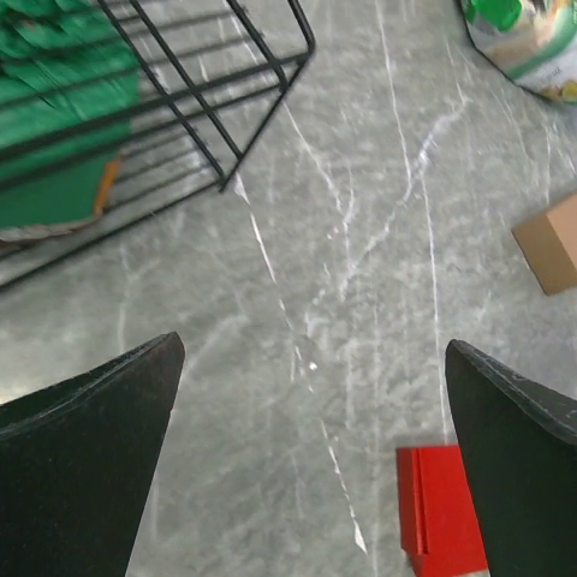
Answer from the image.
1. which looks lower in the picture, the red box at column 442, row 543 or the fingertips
the red box at column 442, row 543
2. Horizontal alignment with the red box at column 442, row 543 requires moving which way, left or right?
right
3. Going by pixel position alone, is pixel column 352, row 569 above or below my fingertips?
below
